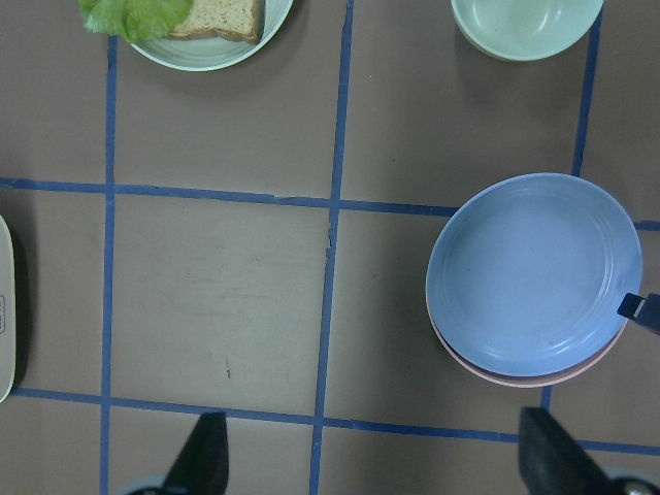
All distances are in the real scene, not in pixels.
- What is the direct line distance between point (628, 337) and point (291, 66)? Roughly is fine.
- 45 cm.
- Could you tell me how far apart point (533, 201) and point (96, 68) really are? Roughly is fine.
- 47 cm.
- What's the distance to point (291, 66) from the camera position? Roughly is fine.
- 49 cm.
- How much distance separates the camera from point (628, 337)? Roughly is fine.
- 50 cm.
